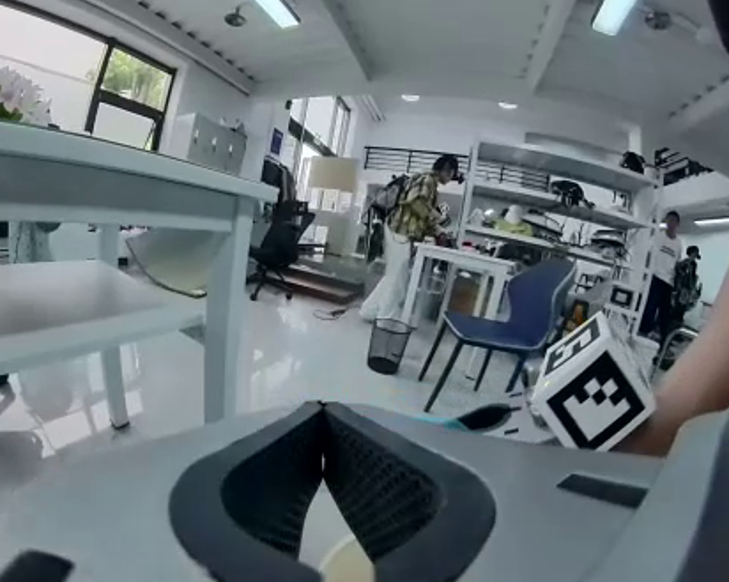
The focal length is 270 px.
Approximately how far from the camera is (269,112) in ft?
12.659

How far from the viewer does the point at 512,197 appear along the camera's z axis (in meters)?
2.448

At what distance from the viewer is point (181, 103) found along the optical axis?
233.7 centimetres

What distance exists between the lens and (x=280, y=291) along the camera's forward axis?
9.062 ft

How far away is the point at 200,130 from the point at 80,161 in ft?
10.663

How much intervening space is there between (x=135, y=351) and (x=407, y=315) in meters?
1.614

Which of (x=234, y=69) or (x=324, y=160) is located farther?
(x=324, y=160)

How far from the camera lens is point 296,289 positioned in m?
2.821

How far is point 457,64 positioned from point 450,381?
3.223m

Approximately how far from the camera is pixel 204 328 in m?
0.376

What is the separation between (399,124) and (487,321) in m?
6.173

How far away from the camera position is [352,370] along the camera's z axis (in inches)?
60.33

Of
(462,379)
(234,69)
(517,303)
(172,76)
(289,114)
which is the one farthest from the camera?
(289,114)

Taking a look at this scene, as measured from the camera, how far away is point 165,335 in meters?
1.293

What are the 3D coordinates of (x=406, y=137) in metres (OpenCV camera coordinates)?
(1.109, -3.731, 5.982)

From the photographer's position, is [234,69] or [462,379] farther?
[234,69]

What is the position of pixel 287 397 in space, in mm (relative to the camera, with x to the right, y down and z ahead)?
(-336, 487, 1138)

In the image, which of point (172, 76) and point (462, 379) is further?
point (172, 76)

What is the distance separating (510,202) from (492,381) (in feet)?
6.418

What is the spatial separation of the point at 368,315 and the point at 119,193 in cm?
228.6

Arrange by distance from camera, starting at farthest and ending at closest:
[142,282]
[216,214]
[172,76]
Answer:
[172,76]
[142,282]
[216,214]

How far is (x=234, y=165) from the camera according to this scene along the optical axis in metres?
3.024

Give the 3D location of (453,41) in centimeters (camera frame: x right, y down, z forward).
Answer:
(100.4, -246.1, 204.1)
